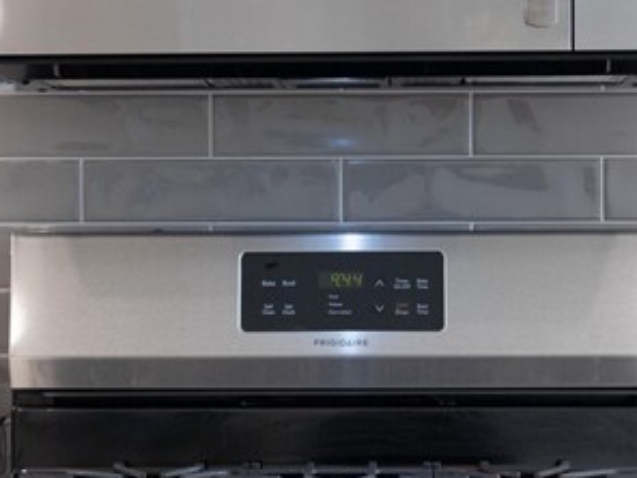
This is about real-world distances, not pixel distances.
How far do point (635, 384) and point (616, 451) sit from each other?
88 mm

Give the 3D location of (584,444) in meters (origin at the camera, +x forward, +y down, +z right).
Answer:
(2.34, 0.26, 0.34)

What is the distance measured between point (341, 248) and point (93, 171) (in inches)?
14.0

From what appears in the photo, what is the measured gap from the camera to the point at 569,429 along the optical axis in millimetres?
2339

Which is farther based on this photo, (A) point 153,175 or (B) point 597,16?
(A) point 153,175

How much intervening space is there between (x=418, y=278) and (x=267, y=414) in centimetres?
26

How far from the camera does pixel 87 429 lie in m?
2.35

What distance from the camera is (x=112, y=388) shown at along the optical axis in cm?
234

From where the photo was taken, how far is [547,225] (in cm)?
243

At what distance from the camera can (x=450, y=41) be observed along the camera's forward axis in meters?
2.04

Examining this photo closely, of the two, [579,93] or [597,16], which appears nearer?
[597,16]

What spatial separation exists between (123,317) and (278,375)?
0.21 m

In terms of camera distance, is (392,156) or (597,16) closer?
(597,16)

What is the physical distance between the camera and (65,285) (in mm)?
2353

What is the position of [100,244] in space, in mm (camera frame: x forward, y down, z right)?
(2357, 7, -280)

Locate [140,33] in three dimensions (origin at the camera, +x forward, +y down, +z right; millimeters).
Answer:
(2054, -230, -199)

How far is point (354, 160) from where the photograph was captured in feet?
8.00

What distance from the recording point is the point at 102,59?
2.08 m

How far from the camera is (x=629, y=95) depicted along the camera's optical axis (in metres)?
2.42

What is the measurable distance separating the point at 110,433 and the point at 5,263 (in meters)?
0.29

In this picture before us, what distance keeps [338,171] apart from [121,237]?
304mm
